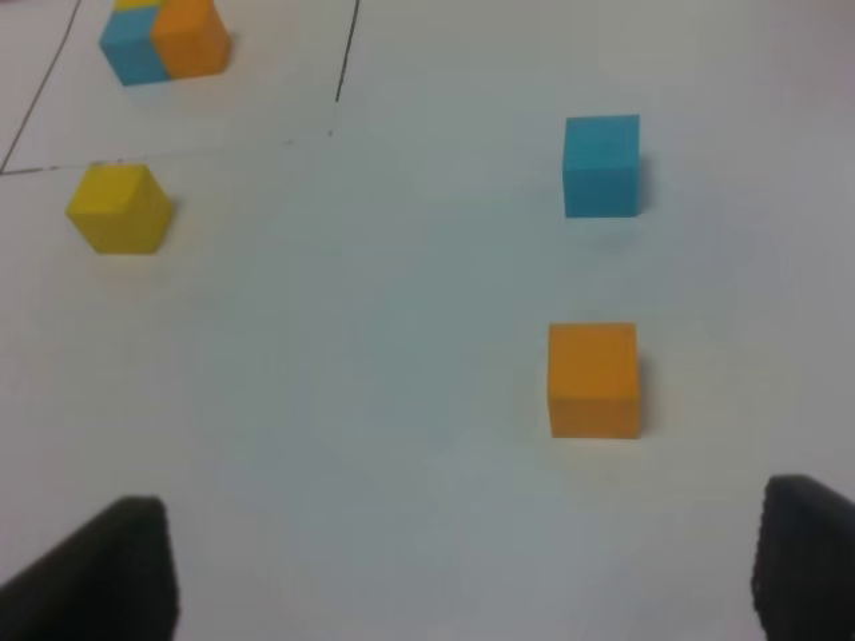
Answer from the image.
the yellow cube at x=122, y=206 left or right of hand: Left
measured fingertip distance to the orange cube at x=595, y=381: 25.0 centimeters
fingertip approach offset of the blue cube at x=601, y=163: 33.5 centimeters
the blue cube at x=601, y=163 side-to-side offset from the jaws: 9.2 centimeters to the right
